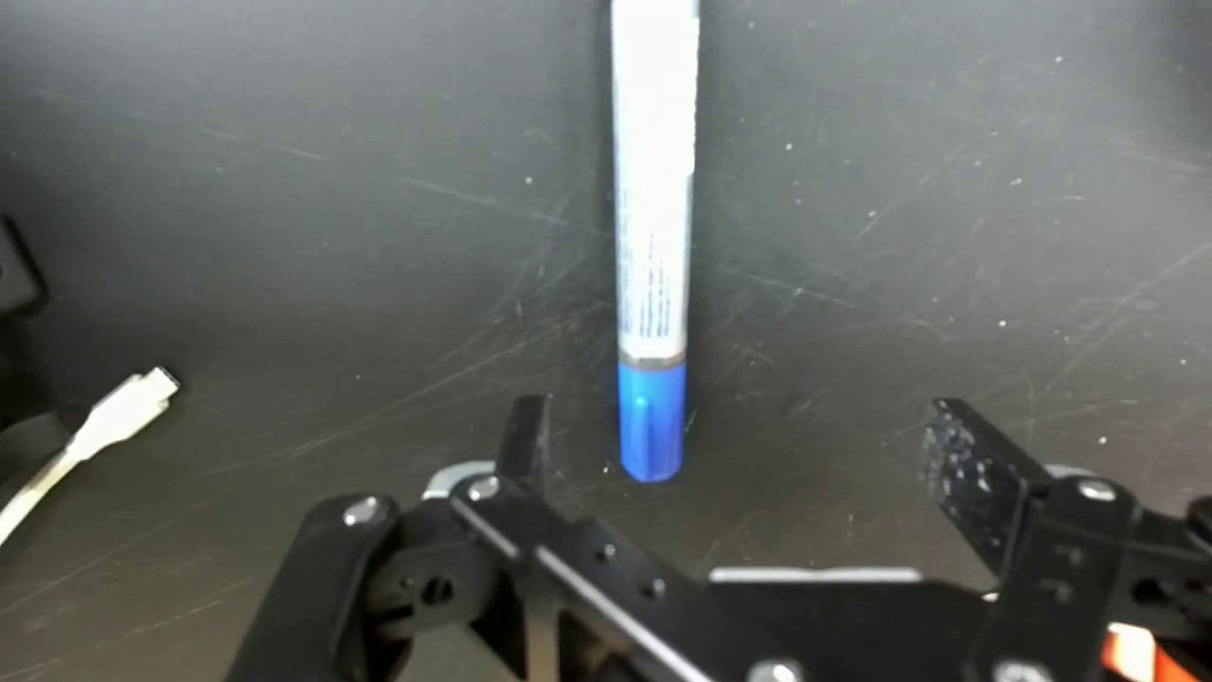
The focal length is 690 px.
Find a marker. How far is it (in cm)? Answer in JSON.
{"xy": [651, 236], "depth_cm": 16.4}
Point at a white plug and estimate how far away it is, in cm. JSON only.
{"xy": [124, 411], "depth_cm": 18.4}
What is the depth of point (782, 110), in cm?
16.9
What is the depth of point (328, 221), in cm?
17.4
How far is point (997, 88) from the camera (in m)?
0.169
